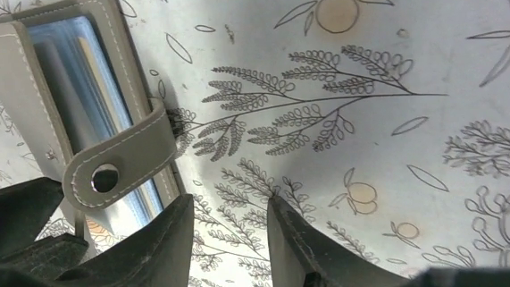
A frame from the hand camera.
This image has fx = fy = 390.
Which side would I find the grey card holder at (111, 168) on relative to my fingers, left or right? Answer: left
